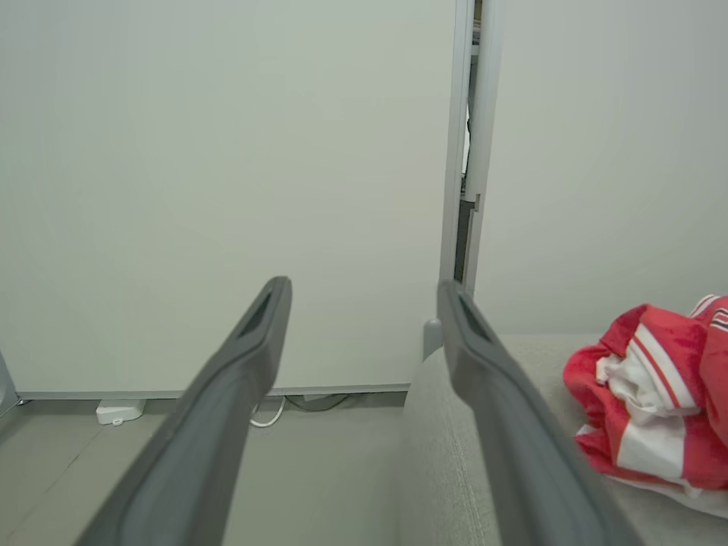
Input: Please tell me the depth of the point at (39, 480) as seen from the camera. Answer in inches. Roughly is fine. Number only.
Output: 27
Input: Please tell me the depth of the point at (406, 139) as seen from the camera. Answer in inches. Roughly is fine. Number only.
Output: 26
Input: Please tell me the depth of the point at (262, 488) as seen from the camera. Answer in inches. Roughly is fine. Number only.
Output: 27
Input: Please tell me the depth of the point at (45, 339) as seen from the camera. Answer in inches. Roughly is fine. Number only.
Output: 31
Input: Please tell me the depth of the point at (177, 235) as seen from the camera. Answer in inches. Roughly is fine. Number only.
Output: 28
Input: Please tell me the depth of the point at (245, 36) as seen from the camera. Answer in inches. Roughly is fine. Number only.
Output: 23
